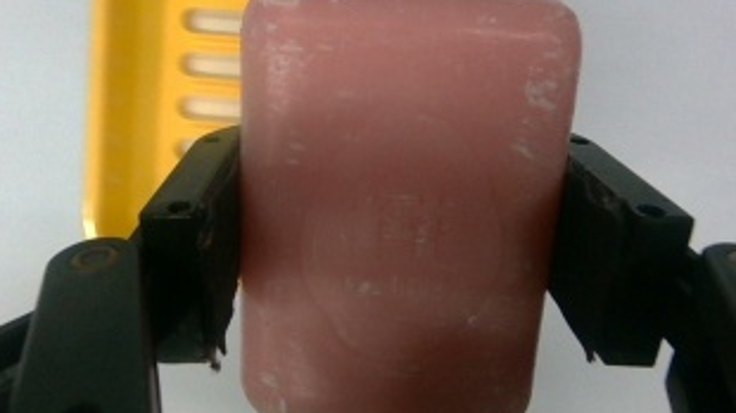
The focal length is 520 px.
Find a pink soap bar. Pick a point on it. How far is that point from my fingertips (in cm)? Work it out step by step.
Where the fingertips would meet: pixel (377, 172), depth ~ 11.2 cm
Pink soap bar: pixel (409, 84), depth ~ 7.7 cm
Forward = object depth - fingertip depth = 7.7 - 11.2 = -3.5 cm
Right of the fingertips ~ 0.2 cm
Down from the fingertips ~ -1.5 cm
Distance = sqrt(forward**2 + right**2 + down**2) = sqrt((-3.5)**2 + 0.2**2 + (-1.5)**2) = 3.8 cm
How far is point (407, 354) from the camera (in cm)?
8.3
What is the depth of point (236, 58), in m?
0.209
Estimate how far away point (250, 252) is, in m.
0.085
